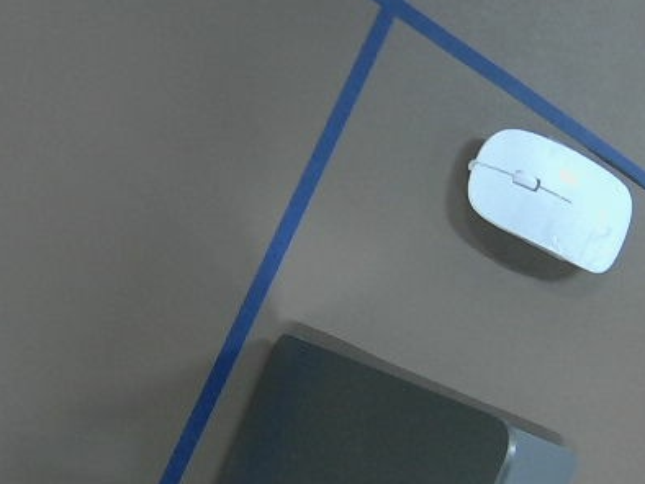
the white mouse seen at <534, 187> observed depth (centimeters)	42.3
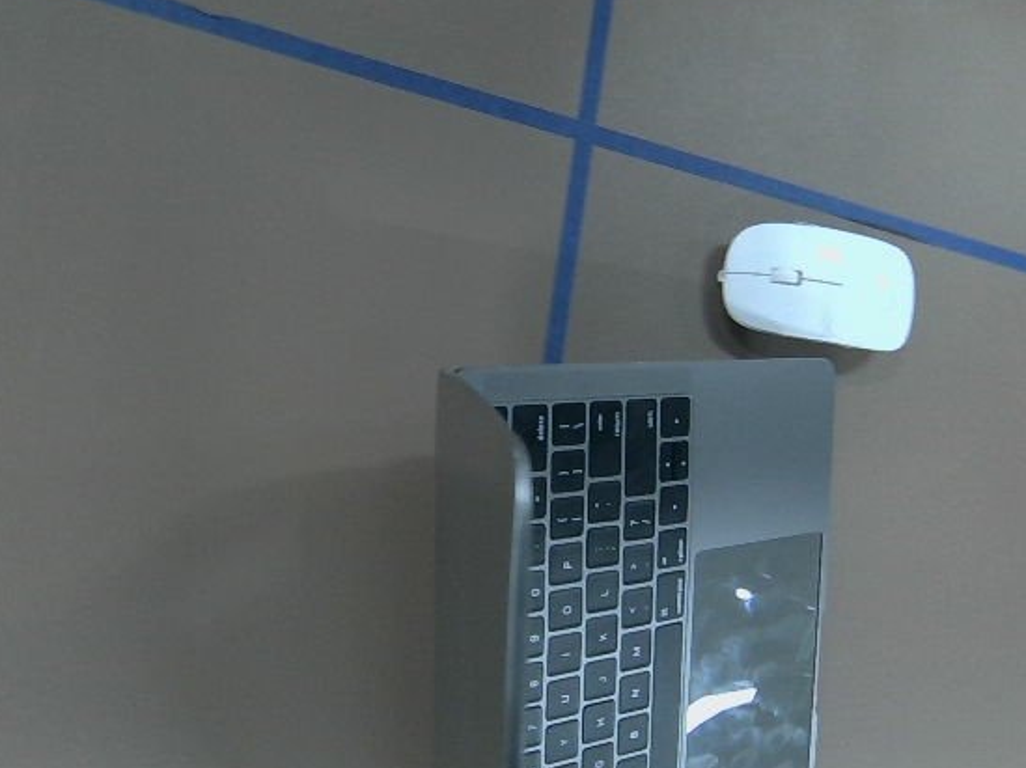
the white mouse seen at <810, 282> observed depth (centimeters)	43.7
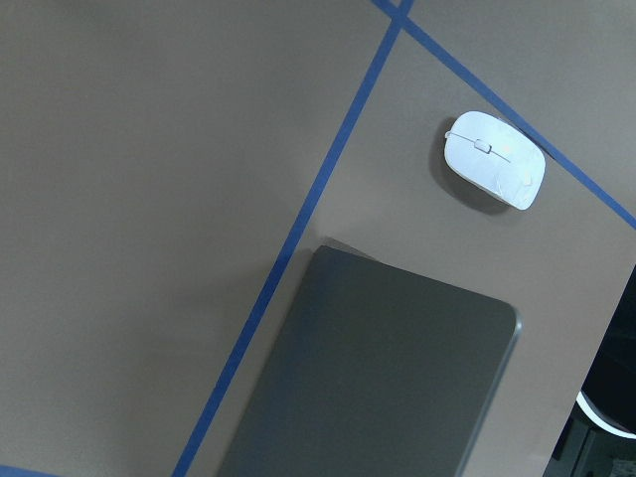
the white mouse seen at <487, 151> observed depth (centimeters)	38.5
